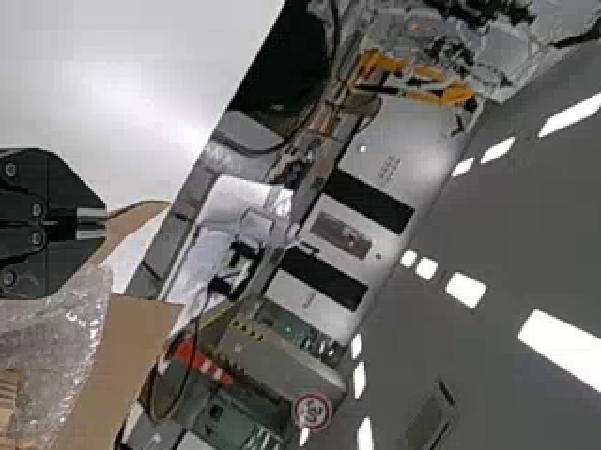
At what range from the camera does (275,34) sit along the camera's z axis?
3.593ft

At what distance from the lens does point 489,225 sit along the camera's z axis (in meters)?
5.64

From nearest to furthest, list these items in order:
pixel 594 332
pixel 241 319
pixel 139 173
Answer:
pixel 139 173, pixel 594 332, pixel 241 319

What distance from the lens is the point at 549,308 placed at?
327.6 centimetres

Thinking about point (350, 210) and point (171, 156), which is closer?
point (171, 156)

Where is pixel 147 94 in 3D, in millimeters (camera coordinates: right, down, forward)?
(-147, -126, 378)

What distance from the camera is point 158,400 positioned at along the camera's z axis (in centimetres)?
199.1

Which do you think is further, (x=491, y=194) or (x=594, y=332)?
(x=491, y=194)

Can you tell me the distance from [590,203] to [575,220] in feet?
0.57

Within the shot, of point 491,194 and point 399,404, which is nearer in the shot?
point 399,404

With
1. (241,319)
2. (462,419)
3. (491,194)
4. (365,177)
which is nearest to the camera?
(462,419)

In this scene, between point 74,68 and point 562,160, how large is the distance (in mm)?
5258

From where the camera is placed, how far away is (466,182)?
802.8 centimetres

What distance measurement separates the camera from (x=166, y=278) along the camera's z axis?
1022mm

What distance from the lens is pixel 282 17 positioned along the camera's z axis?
1095mm

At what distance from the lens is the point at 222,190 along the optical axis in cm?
108.9

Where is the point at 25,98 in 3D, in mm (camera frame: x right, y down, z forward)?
(-188, -87, 261)

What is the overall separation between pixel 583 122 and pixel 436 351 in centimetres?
299.6

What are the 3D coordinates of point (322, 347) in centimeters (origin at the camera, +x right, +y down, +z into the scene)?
(50.1, 300.3, 999.1)

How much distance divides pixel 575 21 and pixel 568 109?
117.7 cm

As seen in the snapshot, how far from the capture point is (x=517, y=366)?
323.7cm

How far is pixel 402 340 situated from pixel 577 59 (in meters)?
4.67

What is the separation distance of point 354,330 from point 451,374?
5.96 metres
